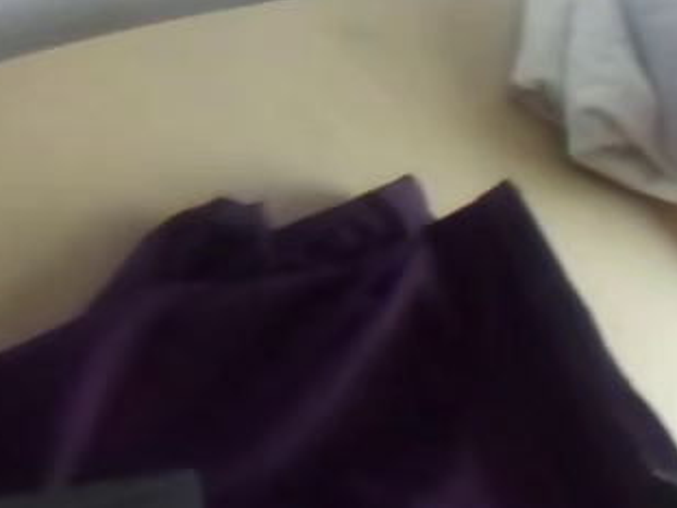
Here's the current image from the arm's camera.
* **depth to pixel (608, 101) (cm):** 44
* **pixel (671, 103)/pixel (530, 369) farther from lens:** pixel (671, 103)
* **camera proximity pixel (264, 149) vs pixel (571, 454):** pixel (571, 454)
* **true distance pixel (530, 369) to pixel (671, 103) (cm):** 25
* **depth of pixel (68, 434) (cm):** 23
